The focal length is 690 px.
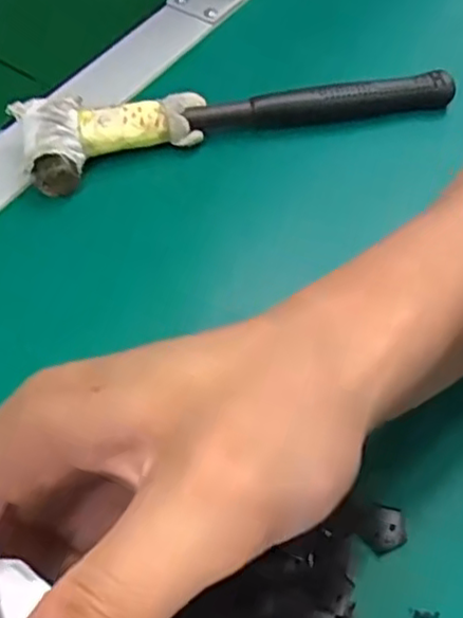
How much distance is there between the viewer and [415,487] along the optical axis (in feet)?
0.944

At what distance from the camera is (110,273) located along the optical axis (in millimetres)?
421

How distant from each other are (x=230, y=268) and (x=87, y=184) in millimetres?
114

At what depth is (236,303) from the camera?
0.466 m

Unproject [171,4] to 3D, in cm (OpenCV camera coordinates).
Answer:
(-4.1, -20.9, 47.1)

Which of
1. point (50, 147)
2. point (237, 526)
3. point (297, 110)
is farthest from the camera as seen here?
point (297, 110)

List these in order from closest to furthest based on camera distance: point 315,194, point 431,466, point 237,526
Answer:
point 237,526 → point 431,466 → point 315,194

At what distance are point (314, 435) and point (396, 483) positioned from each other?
0.153 meters

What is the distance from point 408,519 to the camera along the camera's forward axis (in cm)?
28.1

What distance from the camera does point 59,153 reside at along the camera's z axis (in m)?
0.354

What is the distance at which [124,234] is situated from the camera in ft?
1.357

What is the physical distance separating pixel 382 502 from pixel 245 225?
21.2 cm

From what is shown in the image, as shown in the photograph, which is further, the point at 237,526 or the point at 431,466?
the point at 431,466

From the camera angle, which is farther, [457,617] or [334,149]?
[334,149]

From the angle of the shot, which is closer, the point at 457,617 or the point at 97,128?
the point at 457,617

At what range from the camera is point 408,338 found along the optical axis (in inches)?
7.26

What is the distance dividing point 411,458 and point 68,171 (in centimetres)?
21.8

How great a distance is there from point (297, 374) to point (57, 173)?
0.233 metres

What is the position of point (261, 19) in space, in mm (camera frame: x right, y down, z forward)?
(24, -236, 562)

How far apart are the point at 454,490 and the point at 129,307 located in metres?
0.228

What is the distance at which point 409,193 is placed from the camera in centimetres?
46.1

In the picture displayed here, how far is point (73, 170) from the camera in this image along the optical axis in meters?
0.355

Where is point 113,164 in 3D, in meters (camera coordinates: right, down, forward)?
(-0.066, -0.081, 0.385)
